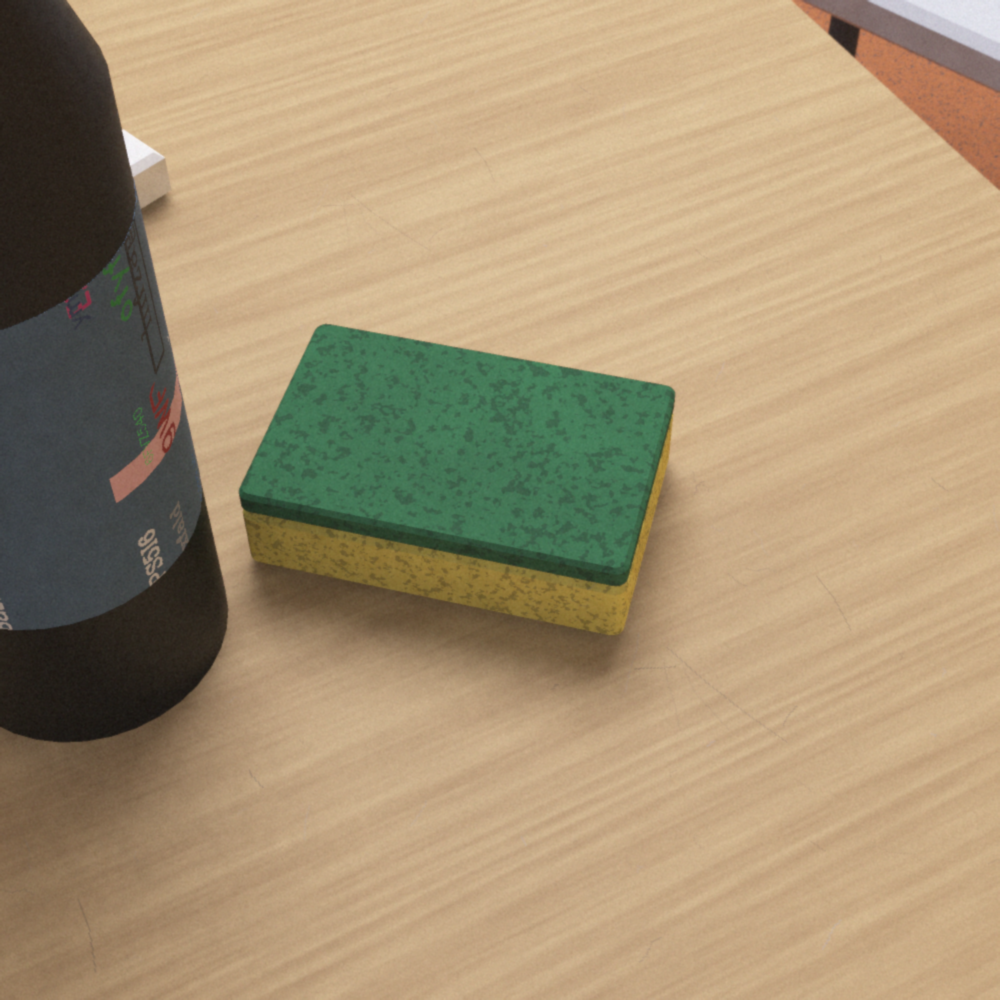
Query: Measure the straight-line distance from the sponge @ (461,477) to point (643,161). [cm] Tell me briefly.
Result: The real-world distance between the sponge @ (461,477) and point (643,161) is approximately 14.7 centimeters.
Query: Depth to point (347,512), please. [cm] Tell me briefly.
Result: Point (347,512) sits 35.1 centimeters from the camera.
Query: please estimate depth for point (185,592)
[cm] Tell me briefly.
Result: Seen from the camera, point (185,592) lies at a depth of 33.2 centimeters.
